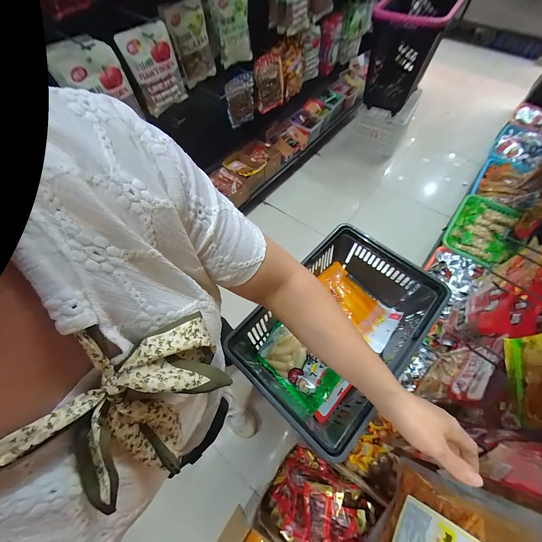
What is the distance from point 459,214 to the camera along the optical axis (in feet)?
4.104

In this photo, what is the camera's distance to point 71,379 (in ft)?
0.512

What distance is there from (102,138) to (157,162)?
34 mm

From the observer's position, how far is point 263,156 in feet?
5.093

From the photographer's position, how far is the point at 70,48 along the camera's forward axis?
2.227 ft

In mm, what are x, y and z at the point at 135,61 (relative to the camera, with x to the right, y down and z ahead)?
(-454, -705, 825)

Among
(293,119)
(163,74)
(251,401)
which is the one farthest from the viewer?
(293,119)

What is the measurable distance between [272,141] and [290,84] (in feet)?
1.112

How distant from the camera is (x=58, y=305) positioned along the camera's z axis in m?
0.136

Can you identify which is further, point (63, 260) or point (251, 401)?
point (251, 401)

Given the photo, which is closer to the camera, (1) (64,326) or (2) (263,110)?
(1) (64,326)

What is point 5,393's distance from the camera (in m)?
0.135

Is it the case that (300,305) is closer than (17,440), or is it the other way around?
(17,440)

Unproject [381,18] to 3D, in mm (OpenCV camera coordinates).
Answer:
(600, -1366, 1331)

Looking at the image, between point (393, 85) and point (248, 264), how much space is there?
5.878 ft

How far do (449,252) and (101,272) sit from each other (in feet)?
4.477

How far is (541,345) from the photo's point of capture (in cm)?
46.7

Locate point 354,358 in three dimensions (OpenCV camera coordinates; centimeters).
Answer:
(10.0, 10.5, 29.6)

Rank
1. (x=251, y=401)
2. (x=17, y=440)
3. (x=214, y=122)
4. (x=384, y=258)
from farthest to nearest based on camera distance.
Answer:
(x=214, y=122)
(x=251, y=401)
(x=384, y=258)
(x=17, y=440)

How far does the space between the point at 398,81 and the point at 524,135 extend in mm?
772

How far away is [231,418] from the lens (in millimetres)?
1026

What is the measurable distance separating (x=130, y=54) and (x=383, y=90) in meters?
1.402

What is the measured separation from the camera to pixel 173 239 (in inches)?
7.57
